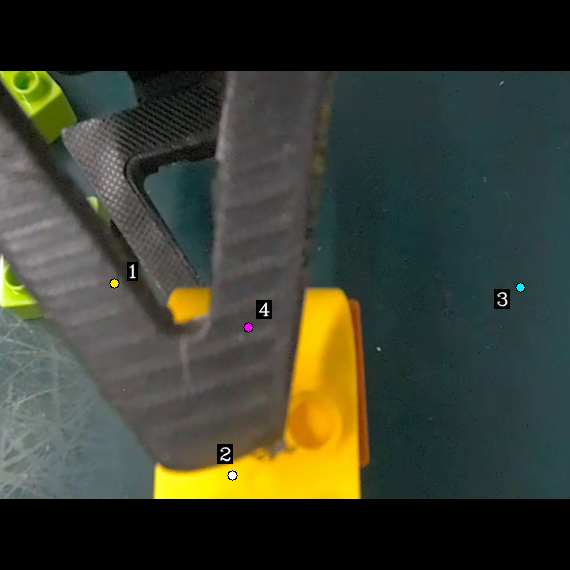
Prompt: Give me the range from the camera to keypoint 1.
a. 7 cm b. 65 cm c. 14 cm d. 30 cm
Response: a.

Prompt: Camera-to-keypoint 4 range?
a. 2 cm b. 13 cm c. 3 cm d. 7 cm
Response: d.

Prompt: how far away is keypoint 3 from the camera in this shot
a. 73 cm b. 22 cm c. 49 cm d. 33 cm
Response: b.

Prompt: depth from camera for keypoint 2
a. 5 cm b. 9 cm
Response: b.

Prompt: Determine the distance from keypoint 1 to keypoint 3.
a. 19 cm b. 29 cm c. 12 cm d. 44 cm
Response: a.

